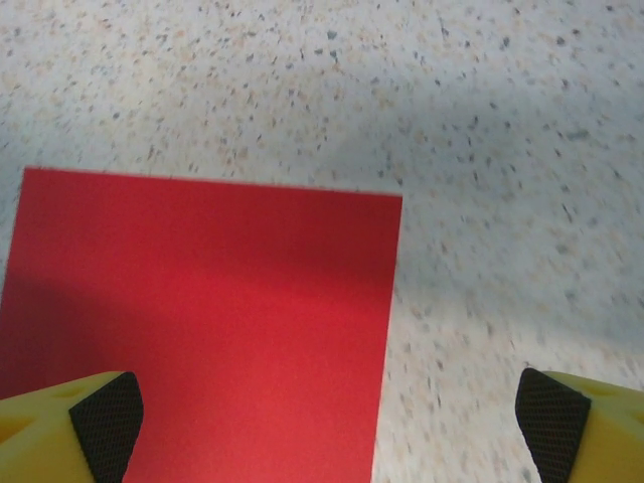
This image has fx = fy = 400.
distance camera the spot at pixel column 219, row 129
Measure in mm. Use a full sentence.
The distance between the lens and the spot at pixel column 219, row 129 is 179 millimeters.
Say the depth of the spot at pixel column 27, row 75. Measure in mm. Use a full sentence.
The spot at pixel column 27, row 75 is at a depth of 203 millimeters.
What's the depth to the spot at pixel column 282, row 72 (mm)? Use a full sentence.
Along the camera's viewing axis, the spot at pixel column 282, row 72 is 175 millimeters out.
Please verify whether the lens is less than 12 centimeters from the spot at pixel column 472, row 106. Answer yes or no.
No
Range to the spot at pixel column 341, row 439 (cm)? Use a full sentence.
The depth of the spot at pixel column 341, row 439 is 15.7 centimeters.
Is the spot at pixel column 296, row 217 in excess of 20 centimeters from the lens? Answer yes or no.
No
